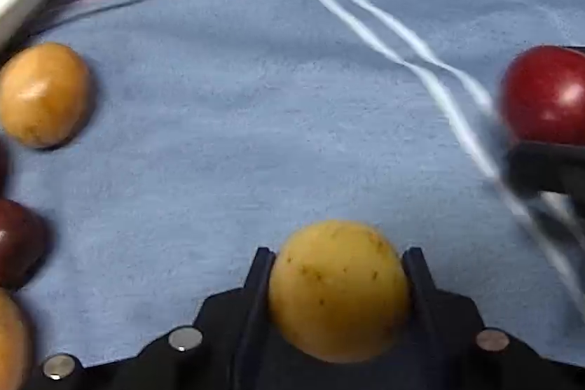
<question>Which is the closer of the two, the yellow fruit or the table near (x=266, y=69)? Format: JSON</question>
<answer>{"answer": "yellow fruit"}</answer>
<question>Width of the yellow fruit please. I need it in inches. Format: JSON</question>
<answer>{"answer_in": 1.3}</answer>
